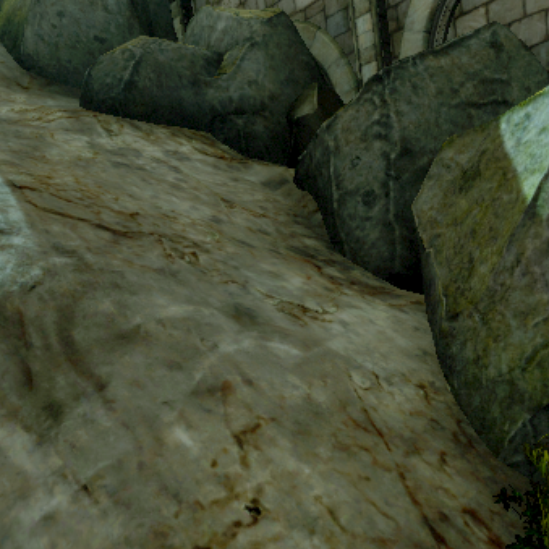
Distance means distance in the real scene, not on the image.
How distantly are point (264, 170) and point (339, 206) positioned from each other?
6.30 ft

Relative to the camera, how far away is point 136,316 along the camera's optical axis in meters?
3.25

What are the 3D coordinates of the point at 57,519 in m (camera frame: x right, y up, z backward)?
(-0.92, -1.04, -2.14)

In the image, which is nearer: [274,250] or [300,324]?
[300,324]

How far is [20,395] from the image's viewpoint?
8.60ft

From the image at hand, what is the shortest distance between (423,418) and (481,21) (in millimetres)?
7531

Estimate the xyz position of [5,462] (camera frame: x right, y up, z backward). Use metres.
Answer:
(-1.22, -0.86, -2.32)

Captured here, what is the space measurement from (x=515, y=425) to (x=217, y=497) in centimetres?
177

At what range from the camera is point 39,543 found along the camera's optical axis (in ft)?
6.76

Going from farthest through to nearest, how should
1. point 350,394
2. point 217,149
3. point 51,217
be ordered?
point 217,149 > point 51,217 > point 350,394

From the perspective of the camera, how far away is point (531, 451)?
111 inches

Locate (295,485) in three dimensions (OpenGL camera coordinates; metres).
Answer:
(0.11, -1.03, -2.42)

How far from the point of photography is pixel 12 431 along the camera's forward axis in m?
2.46

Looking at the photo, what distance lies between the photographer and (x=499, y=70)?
583 cm

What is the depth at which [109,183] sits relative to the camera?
17.3 feet

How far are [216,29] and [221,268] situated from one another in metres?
7.45

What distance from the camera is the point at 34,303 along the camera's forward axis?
3.13 m

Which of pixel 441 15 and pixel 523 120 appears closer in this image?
pixel 523 120

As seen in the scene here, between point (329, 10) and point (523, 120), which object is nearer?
point (523, 120)

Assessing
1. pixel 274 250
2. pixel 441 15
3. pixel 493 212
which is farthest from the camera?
pixel 441 15

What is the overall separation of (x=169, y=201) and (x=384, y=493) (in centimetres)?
381

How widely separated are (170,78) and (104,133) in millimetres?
1828

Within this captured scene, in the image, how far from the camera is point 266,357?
321cm
